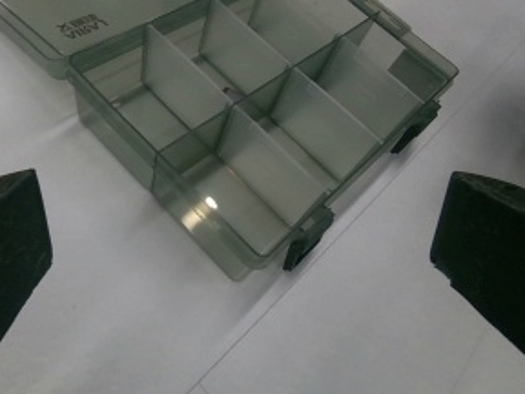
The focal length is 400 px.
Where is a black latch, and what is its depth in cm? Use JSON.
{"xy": [318, 223], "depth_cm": 18.0}
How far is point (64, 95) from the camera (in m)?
0.223
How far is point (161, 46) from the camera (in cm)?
20.5
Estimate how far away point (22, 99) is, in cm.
21.5
